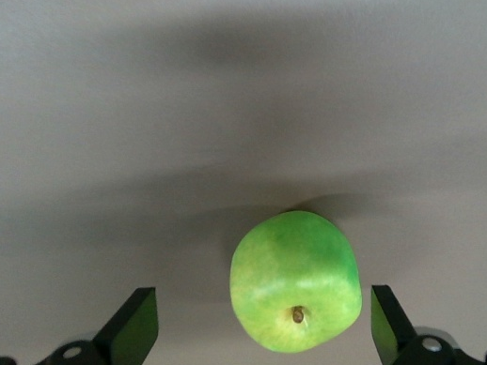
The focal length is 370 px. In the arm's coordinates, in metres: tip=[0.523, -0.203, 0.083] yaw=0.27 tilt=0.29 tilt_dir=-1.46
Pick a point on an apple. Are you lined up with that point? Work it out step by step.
Apple: at (295, 279)
Spot straight below the gripper: (272, 230)
Error right in the image ≈ 0.014 m
Error up in the image ≈ -0.015 m
Image right, in the arm's axes = (cos(yaw), sin(yaw)) = (cos(0.27), sin(0.27)) = (0.964, 0.267)
Image up, in the arm's axes = (-sin(yaw), cos(yaw)) = (-0.267, 0.964)
Move = error right · image right + error up · image up = 0.014 · (0.964, 0.267) + (-0.015) · (-0.267, 0.964) = (0.018, -0.011) m
Goal = tip + move = (0.523, -0.203) + (0.018, -0.011) = (0.541, -0.214) m
Length of the move = √(0.018² + (-0.011)²) = 0.021 m
Lined up (within 0.02 m)? 0.021 ≥ 0.02, so no
